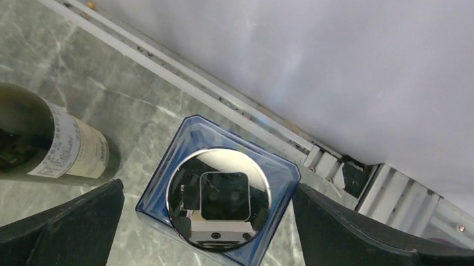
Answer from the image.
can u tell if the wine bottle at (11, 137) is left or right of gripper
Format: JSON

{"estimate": "left"}

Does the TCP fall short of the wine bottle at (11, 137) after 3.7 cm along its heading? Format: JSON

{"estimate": true}

